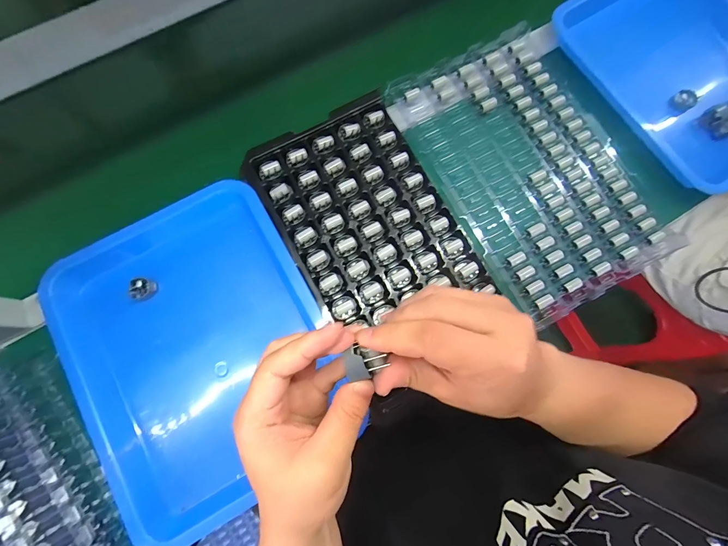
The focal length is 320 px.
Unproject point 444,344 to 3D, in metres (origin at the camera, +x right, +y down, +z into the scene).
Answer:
(0.045, 0.039, 0.180)

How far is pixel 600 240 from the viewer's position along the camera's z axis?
411 mm

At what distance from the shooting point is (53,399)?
34.4 cm

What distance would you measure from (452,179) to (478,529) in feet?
1.196

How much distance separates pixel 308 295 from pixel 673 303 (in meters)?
0.745

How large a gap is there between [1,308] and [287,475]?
15.46 inches

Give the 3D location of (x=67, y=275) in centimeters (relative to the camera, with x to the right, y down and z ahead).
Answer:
(-33.4, 0.3, 36.6)

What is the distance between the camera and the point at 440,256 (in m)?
0.390

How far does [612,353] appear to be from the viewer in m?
0.933

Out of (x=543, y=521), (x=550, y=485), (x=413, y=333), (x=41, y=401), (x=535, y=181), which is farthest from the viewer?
(x=535, y=181)

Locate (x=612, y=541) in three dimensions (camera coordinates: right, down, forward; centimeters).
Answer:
(15.4, 16.7, 20.2)

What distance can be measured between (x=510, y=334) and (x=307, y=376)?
0.141 m

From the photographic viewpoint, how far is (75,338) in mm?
357

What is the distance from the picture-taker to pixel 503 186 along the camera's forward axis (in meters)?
0.422

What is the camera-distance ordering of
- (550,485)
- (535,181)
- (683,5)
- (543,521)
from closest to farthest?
(543,521) → (550,485) → (535,181) → (683,5)

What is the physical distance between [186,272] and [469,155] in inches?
15.78

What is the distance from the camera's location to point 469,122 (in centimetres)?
43.3

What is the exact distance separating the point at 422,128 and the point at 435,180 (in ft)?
0.249

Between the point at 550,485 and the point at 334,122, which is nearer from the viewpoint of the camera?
the point at 550,485

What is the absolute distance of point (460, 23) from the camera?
1152mm

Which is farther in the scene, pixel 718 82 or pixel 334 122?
pixel 718 82

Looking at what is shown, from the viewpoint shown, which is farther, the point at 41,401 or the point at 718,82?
the point at 718,82

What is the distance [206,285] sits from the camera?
433mm
